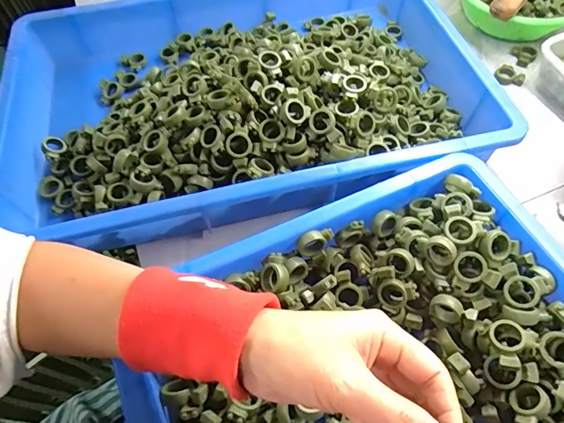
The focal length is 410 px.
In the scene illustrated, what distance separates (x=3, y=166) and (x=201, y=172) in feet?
0.69

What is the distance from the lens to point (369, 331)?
0.25m

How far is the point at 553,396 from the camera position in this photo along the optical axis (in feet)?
1.04

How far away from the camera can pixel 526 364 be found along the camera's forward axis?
0.33 m

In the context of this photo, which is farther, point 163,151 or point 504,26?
point 504,26

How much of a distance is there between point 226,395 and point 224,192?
0.583 ft

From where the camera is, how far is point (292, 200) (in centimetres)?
44.5

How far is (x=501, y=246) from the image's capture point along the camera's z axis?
0.37m

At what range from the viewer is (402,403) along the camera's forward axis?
224 mm

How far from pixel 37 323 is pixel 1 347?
0.03 meters

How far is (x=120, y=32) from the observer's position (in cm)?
59.7

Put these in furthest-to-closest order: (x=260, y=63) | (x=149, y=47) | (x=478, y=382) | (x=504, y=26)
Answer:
(x=149, y=47) > (x=504, y=26) > (x=260, y=63) > (x=478, y=382)

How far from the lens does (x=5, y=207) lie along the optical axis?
428 mm

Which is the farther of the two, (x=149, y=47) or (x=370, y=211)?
(x=149, y=47)

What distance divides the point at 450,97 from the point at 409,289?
0.28 metres

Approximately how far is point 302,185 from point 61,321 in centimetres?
23.2

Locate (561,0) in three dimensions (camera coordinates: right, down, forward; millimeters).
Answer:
(410, -309, 588)

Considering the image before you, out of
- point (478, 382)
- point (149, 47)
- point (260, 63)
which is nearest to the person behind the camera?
point (478, 382)

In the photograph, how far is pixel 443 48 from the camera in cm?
52.3

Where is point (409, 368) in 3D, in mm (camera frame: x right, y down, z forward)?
(77, 94, 250)

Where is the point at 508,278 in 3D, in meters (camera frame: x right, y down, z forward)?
(0.195, 0.058, 0.354)

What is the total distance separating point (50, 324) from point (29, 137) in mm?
304

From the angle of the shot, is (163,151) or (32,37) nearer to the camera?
(163,151)
